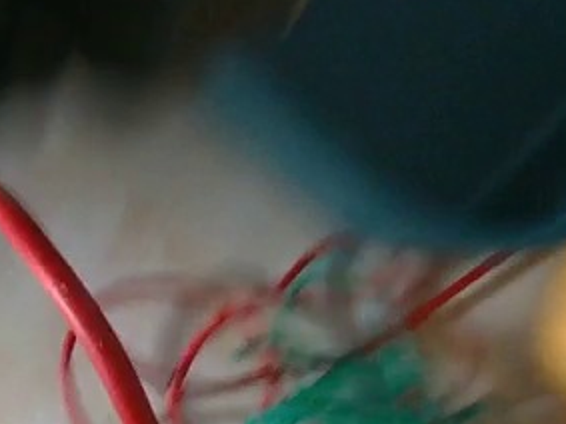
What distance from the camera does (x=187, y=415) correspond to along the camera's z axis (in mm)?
231

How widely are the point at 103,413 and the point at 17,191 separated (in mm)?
73

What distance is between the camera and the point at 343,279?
25.2 centimetres

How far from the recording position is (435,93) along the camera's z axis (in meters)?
0.27

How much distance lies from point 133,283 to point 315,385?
0.06m

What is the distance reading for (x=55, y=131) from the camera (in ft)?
0.81

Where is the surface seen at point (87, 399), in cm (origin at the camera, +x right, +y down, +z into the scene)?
(-5.8, 5.6, 22.6)

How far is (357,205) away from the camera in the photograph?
0.19 metres

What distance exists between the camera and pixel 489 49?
0.920 ft

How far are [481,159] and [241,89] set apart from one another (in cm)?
10.6

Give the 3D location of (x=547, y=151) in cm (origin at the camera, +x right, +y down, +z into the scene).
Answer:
(8.2, -1.8, 26.6)

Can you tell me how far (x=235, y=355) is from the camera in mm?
239

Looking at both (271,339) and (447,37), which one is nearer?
(271,339)

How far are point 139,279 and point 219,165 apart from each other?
0.147ft

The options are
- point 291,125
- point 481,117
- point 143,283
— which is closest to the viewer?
point 291,125

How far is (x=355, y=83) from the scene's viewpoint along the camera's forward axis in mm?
267

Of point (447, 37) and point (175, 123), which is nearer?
point (175, 123)

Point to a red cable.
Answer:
[81,311]
